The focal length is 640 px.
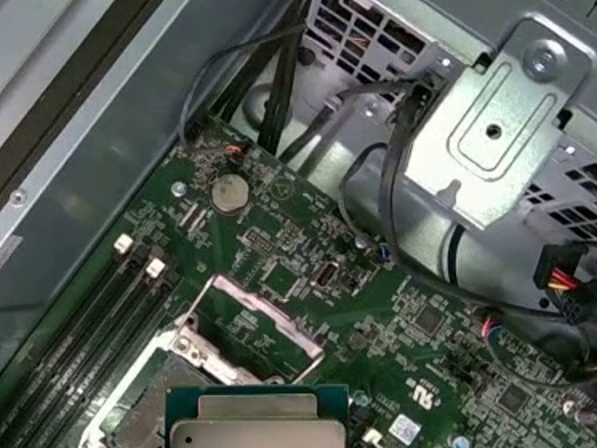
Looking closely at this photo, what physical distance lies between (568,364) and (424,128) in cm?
16.1

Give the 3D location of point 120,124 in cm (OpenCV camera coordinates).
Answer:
(-6.8, -3.9, 23.8)

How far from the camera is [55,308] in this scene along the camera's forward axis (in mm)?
320

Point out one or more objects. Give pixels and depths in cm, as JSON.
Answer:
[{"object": "cpu cover", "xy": [268, 330], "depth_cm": 33.2}]

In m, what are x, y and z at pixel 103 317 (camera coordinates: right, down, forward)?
(-0.102, 0.049, 0.322)

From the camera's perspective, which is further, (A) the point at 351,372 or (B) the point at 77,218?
(A) the point at 351,372

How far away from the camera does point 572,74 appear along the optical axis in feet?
0.89

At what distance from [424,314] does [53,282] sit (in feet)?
0.63

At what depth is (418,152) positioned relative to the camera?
263 millimetres

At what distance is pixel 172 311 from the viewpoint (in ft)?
1.07

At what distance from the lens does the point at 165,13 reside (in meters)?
0.19

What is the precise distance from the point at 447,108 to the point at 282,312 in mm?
133

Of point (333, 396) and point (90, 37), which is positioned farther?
point (90, 37)

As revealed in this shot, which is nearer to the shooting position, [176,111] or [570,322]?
[570,322]

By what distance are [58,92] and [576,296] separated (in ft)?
0.68

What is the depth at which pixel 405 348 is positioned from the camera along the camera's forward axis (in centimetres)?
33.8

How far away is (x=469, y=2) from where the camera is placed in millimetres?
271

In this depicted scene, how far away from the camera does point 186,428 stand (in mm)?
145
